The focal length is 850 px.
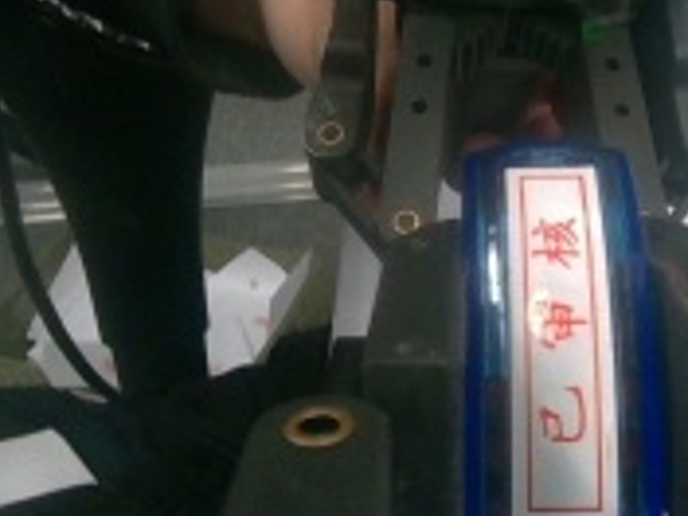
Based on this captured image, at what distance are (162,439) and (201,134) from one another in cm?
14.9

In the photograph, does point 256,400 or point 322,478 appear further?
point 256,400

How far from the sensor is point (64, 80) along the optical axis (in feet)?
1.22

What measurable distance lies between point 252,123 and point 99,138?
1118 millimetres

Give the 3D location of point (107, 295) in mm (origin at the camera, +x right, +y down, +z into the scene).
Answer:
(-132, 21, 510)

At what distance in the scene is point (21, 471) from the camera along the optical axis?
1.075 ft

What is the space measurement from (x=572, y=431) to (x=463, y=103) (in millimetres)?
116

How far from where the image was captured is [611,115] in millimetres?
155

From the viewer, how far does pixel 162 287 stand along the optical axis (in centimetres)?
50.0

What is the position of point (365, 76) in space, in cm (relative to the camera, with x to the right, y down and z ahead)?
(0.5, -3.5, 16.4)

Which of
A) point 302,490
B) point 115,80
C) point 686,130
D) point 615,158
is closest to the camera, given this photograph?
point 302,490

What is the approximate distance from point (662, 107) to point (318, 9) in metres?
0.11

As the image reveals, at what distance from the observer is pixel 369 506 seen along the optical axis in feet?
0.20

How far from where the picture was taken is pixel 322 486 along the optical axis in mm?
64

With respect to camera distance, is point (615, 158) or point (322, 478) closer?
point (322, 478)

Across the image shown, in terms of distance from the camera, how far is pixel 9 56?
1.135 ft

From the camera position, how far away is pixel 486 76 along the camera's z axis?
0.18 metres

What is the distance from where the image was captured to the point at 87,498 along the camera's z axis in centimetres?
29.7

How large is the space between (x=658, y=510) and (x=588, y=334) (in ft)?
0.06

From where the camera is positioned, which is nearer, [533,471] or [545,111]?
[533,471]

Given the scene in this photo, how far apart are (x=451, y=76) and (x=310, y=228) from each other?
1144 millimetres

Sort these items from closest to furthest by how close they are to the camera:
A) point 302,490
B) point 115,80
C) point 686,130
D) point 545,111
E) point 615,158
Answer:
1. point 302,490
2. point 615,158
3. point 686,130
4. point 545,111
5. point 115,80

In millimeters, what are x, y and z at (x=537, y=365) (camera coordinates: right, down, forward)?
(20, 11, 84)
